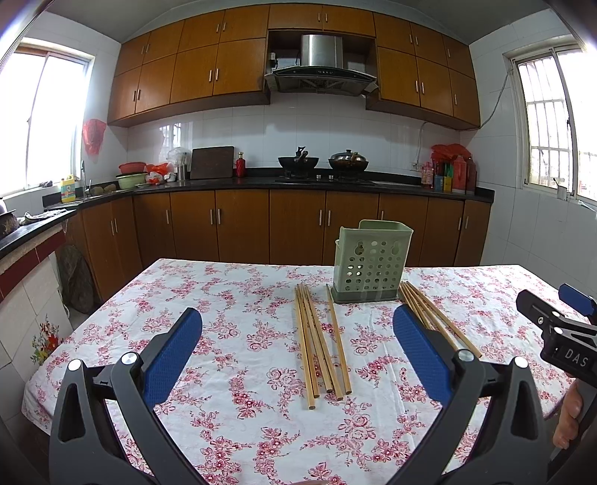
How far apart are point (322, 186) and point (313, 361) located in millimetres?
1319

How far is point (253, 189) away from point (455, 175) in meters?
1.725

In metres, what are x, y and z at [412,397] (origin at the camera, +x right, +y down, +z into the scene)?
(0.132, 0.179, 0.197)

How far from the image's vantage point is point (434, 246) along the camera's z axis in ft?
5.252

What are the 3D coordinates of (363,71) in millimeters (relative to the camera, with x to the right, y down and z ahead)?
(619, -1611, 1670)

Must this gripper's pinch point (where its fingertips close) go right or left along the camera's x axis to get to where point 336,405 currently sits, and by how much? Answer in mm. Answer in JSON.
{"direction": "right", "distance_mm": 42}

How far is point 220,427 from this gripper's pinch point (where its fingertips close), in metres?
0.170

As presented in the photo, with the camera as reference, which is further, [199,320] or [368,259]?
[368,259]

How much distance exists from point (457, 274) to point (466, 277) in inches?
1.17

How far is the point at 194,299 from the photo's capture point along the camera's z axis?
390 mm

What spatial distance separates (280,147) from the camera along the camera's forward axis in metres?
1.912

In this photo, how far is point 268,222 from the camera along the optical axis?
5.062ft

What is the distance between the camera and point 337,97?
1774mm

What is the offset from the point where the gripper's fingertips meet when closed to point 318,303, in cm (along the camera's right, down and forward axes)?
(3.8, 7.4, 27.4)

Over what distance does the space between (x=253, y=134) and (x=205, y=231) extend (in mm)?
976

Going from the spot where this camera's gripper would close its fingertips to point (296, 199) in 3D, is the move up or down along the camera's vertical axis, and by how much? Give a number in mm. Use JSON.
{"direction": "up", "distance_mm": 315}

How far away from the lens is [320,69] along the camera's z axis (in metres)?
1.309

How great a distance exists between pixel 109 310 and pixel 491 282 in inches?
35.13

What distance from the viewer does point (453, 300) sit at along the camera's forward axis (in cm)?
39.6

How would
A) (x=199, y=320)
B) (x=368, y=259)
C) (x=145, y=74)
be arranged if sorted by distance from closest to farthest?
(x=199, y=320) → (x=368, y=259) → (x=145, y=74)

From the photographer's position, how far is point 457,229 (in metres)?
1.552

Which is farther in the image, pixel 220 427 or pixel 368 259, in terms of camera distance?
pixel 368 259

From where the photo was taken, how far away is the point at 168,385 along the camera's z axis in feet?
0.228

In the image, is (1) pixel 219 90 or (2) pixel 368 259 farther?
(1) pixel 219 90

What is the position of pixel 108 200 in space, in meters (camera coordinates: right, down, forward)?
(-1.320, -0.290, 1.185)

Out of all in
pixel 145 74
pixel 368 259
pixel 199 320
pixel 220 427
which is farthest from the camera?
pixel 145 74

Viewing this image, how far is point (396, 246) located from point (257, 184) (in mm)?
1244
